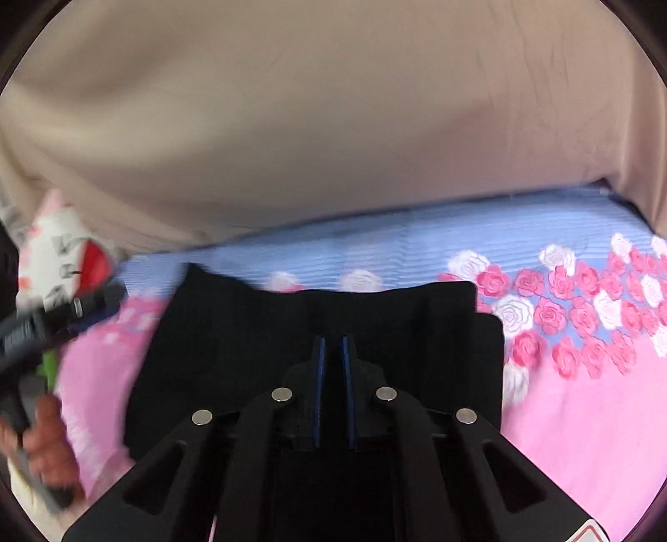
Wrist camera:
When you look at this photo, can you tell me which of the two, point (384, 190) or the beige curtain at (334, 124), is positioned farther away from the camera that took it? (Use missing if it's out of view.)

point (384, 190)

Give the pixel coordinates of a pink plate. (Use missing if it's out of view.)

missing

